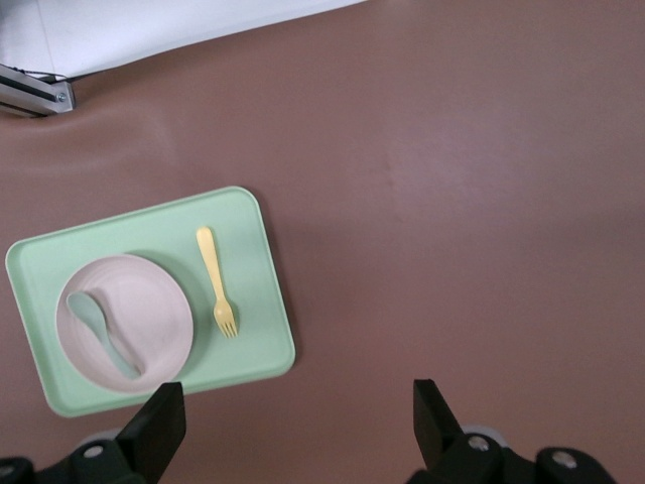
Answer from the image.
Give me the fingertip distance to the fork. Give it in centimetres. Roughly is fine. Just the number. If it isn't there, say 'none'. 40
Find the tray and give the pixel. If it isn't there, say 'none'. (x=262, y=303)
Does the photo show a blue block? No
